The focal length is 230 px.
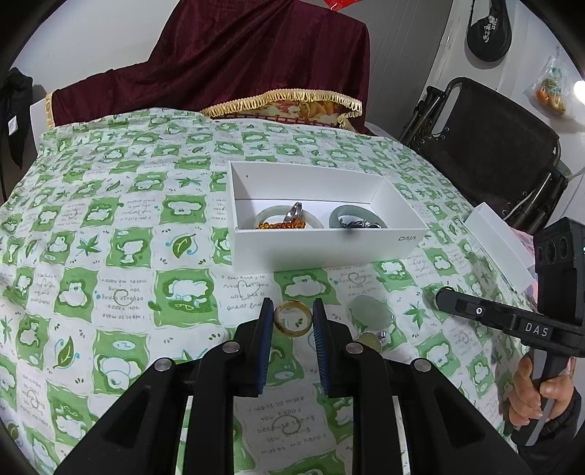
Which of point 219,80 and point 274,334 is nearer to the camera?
point 274,334

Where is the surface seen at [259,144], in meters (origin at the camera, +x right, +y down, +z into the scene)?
(-0.055, -0.167, 0.330)

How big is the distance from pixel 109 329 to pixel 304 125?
50.0cm

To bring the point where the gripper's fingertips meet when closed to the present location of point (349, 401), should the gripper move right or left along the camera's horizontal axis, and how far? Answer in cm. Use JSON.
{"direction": "right", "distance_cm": 3.7}

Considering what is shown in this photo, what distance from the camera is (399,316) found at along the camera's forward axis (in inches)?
6.82

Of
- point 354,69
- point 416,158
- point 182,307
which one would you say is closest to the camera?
point 182,307

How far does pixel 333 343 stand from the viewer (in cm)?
8.3

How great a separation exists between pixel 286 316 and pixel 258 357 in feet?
0.19

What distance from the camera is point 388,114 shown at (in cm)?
74.7

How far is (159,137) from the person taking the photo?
292 mm

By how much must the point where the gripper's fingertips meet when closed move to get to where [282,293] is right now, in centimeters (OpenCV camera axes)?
(-0.8, -0.1, 3.3)

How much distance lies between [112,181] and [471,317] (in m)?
0.39

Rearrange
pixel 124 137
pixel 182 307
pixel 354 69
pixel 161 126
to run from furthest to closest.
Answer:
1. pixel 354 69
2. pixel 161 126
3. pixel 124 137
4. pixel 182 307

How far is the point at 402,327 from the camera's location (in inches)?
6.53

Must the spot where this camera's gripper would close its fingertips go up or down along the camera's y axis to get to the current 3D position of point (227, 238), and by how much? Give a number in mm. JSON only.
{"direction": "up", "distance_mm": 43}

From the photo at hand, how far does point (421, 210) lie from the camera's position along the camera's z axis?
315mm

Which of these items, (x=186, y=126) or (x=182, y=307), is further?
(x=186, y=126)

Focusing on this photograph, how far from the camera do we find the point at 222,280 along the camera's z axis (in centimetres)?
15.7

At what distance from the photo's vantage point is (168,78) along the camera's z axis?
10.57 inches

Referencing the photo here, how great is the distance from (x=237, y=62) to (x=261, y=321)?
0.45 m

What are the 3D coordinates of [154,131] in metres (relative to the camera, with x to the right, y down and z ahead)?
(-0.244, -0.206, 0.300)

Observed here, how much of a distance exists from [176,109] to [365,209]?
39.8 centimetres

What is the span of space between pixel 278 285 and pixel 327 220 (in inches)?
4.01

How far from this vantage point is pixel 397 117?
2.495 ft

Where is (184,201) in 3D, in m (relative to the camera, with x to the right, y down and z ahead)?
(-0.108, -0.046, 0.202)

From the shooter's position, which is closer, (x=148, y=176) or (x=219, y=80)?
(x=148, y=176)

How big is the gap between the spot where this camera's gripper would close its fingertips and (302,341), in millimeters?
31
